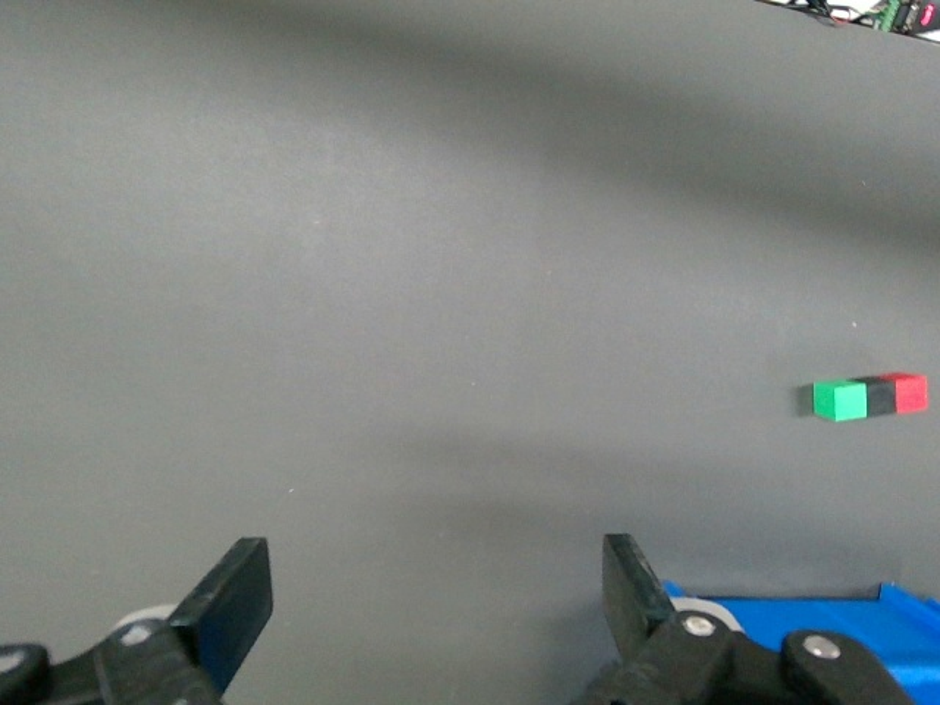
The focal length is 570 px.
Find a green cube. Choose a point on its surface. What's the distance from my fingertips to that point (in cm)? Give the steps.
Where the fingertips would meet: pixel (438, 574), depth ≈ 16.4 cm
Green cube: pixel (840, 400), depth ≈ 58.4 cm
Ahead = object depth − fingertip depth = 58.4 − 16.4 = 42.0 cm
Right of the fingertips ≈ 38.9 cm
Down from the fingertips ≈ -1.9 cm
Straight-line distance = √(ahead² + right² + down²) = √(42.0² + 38.9² + (-1.9)²) = 57.3 cm
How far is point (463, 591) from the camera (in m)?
0.602
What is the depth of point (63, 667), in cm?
10.4
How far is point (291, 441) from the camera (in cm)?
56.5
